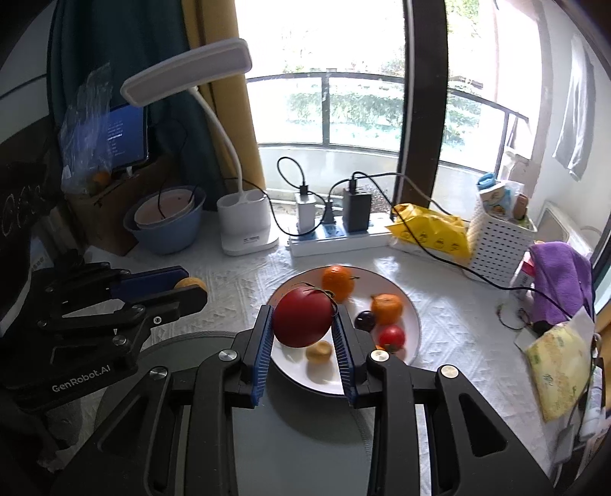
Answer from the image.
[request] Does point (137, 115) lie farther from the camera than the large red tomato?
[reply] Yes.
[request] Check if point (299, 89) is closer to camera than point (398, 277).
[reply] No.
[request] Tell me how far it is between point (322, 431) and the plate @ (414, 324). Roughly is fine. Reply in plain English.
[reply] Around 6 inches, point to point.
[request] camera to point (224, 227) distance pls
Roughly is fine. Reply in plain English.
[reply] Around 16 inches.
